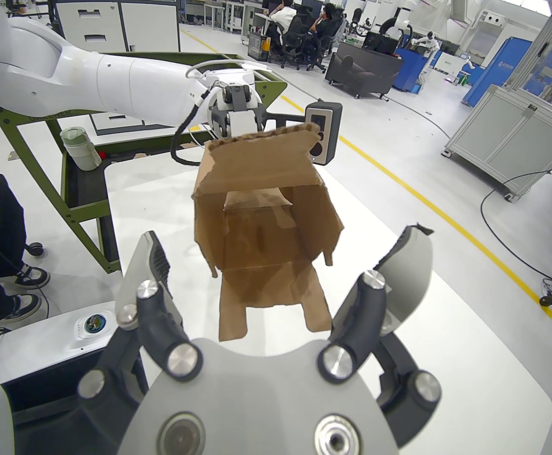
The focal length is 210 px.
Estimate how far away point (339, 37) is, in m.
3.880
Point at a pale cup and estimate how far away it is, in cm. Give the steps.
Position in the image: (79, 146)
Edge pixels: (69, 128), (92, 170)
Size in pixels = sqrt((92 - 69)^2 + (170 - 128)^2) = 48 px
Physical size: about 15.4 cm
Distance = focal length * physical size / size in pixels = 210 * 15.4 / 48 = 67.4 cm
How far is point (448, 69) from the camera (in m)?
4.677
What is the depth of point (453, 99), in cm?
459.2
